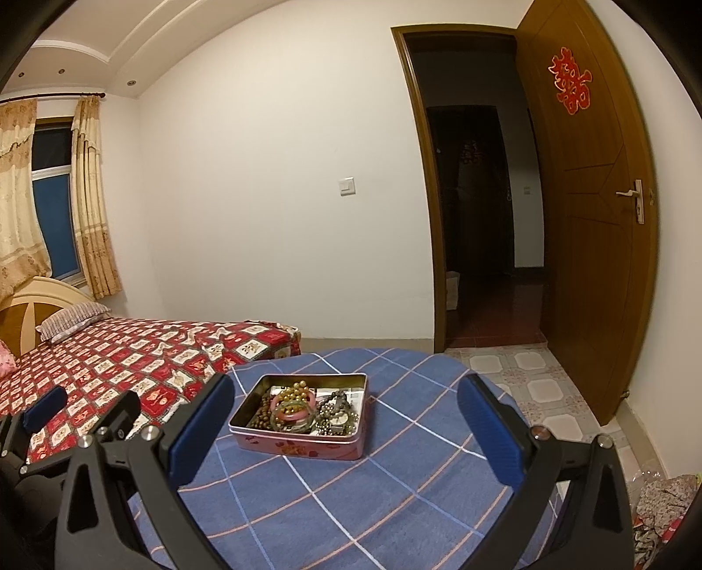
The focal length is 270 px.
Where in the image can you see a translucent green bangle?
(281, 421)

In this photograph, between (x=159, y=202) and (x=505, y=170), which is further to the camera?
(x=505, y=170)

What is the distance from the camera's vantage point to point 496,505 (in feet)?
0.625

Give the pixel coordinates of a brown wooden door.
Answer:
[588,219]

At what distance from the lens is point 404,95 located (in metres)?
1.149

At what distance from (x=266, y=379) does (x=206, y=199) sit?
1.710 metres

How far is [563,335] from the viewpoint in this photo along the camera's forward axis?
1.163 m

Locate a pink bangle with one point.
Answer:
[293,401]

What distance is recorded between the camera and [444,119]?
93.11 inches

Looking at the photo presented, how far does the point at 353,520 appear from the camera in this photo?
0.740ft

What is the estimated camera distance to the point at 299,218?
155.9 cm

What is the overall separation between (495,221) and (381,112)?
204.9cm

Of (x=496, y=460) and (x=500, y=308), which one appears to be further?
(x=500, y=308)

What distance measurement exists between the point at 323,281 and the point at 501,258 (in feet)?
7.465

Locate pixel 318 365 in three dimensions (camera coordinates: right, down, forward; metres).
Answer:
(-0.051, 0.139, 0.560)

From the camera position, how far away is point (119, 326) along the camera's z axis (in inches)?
43.59

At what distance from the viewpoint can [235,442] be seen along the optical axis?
36.4 cm

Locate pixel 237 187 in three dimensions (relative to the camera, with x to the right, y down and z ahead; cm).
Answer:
(-70.4, -74.7, 159.3)

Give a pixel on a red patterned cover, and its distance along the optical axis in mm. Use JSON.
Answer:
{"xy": [132, 360], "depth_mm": 695}

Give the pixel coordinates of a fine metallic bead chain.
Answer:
[331,415]

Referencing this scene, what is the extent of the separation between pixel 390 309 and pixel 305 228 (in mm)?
707

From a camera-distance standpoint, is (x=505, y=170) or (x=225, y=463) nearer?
(x=225, y=463)
